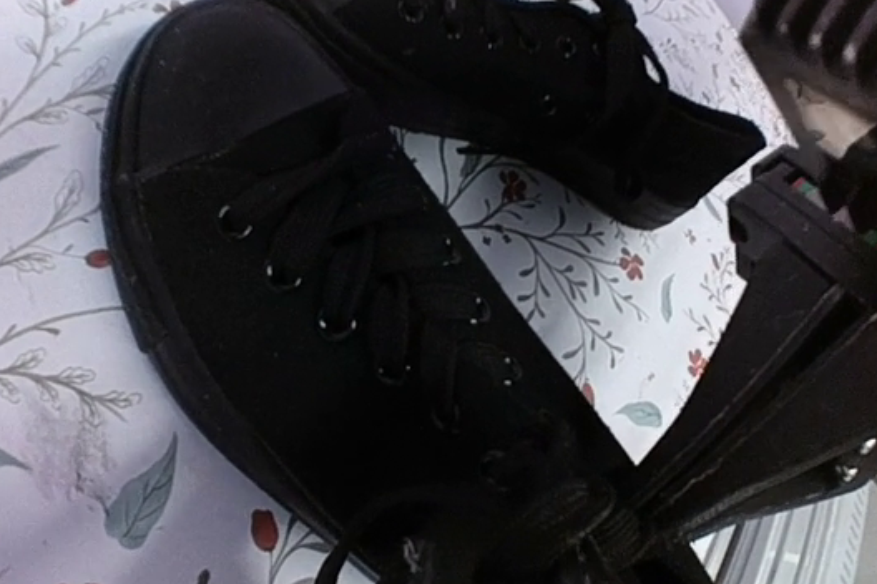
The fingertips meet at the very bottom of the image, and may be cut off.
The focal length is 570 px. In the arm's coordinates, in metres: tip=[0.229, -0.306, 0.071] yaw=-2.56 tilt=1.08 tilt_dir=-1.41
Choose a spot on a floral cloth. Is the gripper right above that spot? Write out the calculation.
Floral cloth: pixel (132, 558)
Going straight down, the gripper lands at: (500, 559)
Offset right in the image ≈ -0.060 m
Offset up in the image ≈ -0.010 m
Image right, in the arm's axes = (cos(yaw), sin(yaw)) = (cos(-2.56), sin(-2.56)) = (-0.836, -0.549)
Image up, in the arm's axes = (-sin(yaw), cos(yaw)) = (0.549, -0.836)
Move = offset right × image right + offset up × image up = -0.060 × (-0.836, -0.549) + (-0.010) × (0.549, -0.836) = (0.045, 0.041) m
Goal = tip + move = (0.229, -0.306) + (0.045, 0.041) = (0.274, -0.265) m
Length of the move = √(0.045² + 0.041²) = 0.061 m
Lined up (within 0.02 m)? 0.061 ≥ 0.02, so no
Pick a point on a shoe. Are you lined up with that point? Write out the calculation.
Shoe: pixel (542, 82)
Going straight down, the gripper lands at: (500, 559)
Offset right in the image ≈ 0.035 m
Offset up in the image ≈ 0.159 m
Image right, in the arm's axes = (cos(yaw), sin(yaw)) = (cos(-2.56), sin(-2.56)) = (-0.836, -0.549)
Image up, in the arm's axes = (-sin(yaw), cos(yaw)) = (0.549, -0.836)
Move = offset right × image right + offset up × image up = 0.035 × (-0.836, -0.549) + 0.159 × (0.549, -0.836) = (0.058, -0.152) m
Goal = tip + move = (0.229, -0.306) + (0.058, -0.152) = (0.287, -0.458) m
Length of the move = √(0.058² + (-0.152)²) = 0.163 m
Lined up (within 0.02 m)? 0.163 ≥ 0.02, so no
